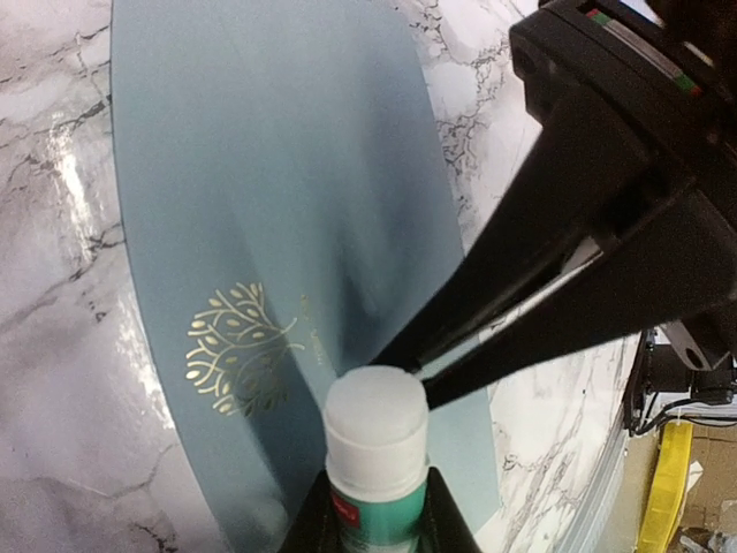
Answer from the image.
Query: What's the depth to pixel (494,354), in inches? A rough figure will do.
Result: 3 inches.
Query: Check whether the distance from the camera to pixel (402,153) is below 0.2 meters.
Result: Yes.
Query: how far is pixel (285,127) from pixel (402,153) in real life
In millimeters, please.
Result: 45 millimeters.
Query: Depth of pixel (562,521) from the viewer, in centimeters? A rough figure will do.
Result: 22 centimeters.
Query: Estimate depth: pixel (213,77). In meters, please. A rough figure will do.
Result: 0.08 meters.
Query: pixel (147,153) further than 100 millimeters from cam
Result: No.
